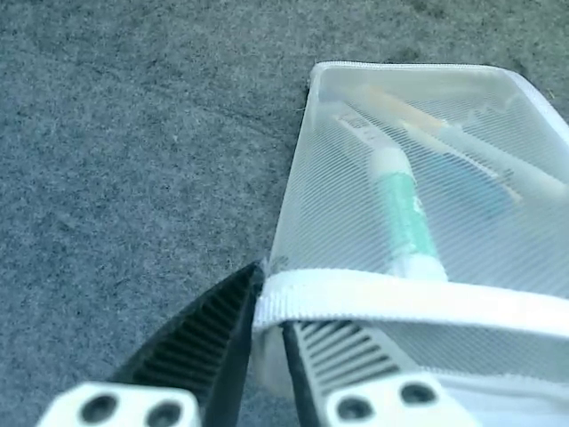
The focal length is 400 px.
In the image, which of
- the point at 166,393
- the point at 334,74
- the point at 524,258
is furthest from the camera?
the point at 334,74

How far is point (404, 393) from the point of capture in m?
0.08

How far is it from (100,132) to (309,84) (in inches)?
5.76

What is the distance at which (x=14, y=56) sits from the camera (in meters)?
0.29

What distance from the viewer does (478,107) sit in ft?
0.86

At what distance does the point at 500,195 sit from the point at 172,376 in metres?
0.23

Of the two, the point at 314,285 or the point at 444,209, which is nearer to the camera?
the point at 314,285

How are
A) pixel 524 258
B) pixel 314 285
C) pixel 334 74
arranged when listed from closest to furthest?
1. pixel 314 285
2. pixel 524 258
3. pixel 334 74

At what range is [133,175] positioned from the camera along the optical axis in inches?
10.65

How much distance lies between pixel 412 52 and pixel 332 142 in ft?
0.28

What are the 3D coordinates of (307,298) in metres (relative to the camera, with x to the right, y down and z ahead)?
(0.006, 0.023, 0.109)

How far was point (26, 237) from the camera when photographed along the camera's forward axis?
0.27m

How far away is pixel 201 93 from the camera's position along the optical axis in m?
0.28

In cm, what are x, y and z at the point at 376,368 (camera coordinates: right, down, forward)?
(2.0, 3.3, 8.6)

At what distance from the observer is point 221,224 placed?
262 millimetres

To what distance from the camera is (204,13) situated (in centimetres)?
28.4

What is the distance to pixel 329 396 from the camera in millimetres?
78

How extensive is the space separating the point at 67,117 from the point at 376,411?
28.5 cm

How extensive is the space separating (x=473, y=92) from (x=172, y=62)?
204 mm

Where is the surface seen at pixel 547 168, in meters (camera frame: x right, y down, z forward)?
(0.159, -0.026, 0.243)

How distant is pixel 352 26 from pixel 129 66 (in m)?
0.16

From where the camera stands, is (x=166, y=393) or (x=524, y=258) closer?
(x=166, y=393)
